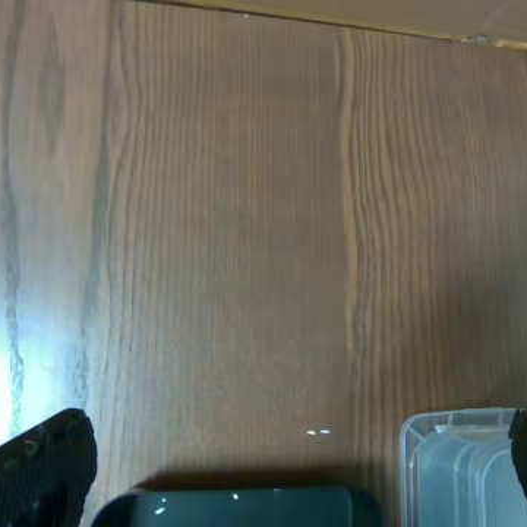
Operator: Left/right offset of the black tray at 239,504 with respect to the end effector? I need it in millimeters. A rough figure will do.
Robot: 43 millimetres left
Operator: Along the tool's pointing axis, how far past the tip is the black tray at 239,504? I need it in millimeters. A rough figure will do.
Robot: 155 millimetres
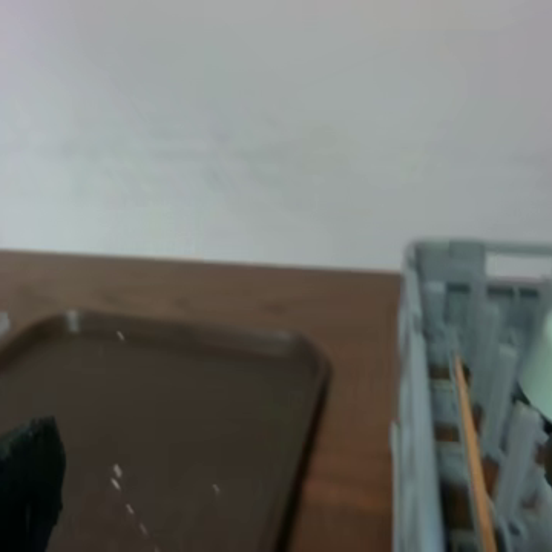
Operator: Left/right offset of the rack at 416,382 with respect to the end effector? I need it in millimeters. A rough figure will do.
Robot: 62 millimetres right
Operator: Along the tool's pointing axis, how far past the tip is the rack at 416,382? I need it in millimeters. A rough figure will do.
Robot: 145 millimetres
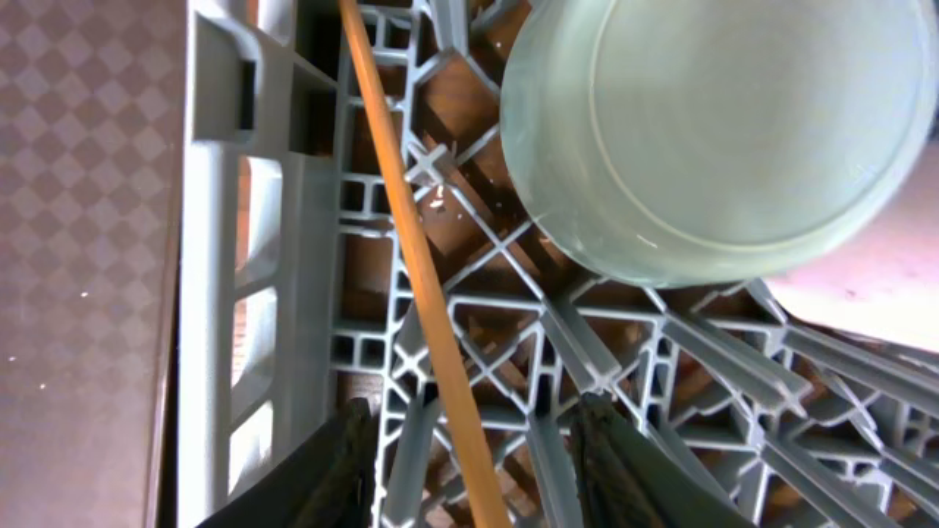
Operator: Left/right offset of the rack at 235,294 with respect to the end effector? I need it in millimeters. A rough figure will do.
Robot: 63 millimetres left
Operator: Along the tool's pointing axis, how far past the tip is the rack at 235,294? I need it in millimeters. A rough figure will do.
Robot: 42 millimetres
